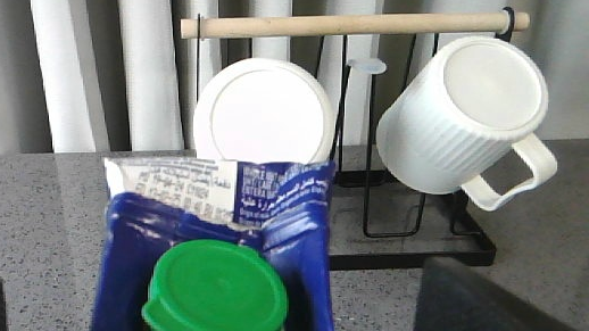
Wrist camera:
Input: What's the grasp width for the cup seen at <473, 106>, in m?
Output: 0.098 m
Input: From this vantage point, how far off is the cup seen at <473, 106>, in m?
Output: 0.339 m
